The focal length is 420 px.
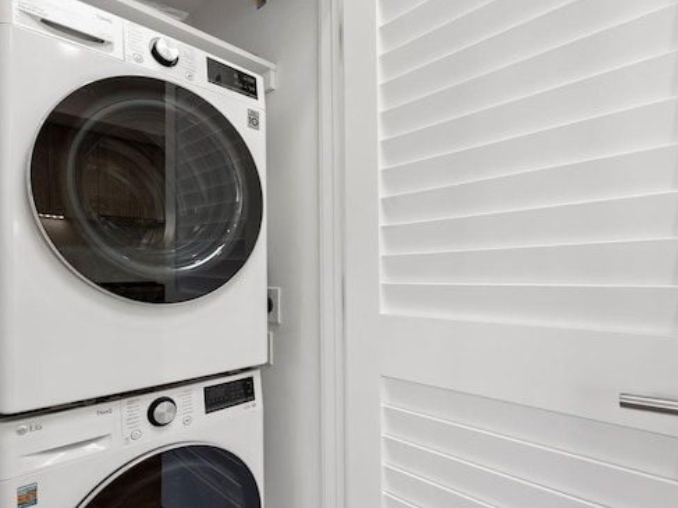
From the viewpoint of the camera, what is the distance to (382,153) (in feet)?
3.78

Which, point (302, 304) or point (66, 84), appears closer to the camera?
point (66, 84)

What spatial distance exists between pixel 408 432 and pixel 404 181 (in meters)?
0.65

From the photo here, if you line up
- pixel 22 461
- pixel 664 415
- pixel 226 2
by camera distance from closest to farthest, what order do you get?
1. pixel 664 415
2. pixel 22 461
3. pixel 226 2

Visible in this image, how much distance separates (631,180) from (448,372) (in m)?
0.54

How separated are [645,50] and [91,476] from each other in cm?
140

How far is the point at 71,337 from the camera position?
937 millimetres

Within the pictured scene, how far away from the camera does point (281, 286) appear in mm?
1518

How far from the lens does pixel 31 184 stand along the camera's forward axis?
0.90m

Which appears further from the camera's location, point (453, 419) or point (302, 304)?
point (302, 304)

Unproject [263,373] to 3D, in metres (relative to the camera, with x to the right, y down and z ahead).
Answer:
(-0.28, 0.46, 1.60)

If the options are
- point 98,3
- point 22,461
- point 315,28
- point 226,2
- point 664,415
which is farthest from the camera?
point 226,2

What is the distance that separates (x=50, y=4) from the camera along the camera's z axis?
96 cm

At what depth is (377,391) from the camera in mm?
1132

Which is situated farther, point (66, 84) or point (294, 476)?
point (294, 476)

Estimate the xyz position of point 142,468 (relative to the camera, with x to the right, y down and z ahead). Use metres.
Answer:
(-0.47, 0.52, 1.03)

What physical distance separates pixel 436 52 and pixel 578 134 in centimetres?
41

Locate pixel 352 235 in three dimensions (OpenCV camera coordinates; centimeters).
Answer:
(4, -5, 121)

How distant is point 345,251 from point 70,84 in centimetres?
76

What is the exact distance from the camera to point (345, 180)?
124 cm

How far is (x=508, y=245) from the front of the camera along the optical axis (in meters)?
0.89

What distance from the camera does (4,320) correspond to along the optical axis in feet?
2.86

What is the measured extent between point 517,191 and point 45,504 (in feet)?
3.90
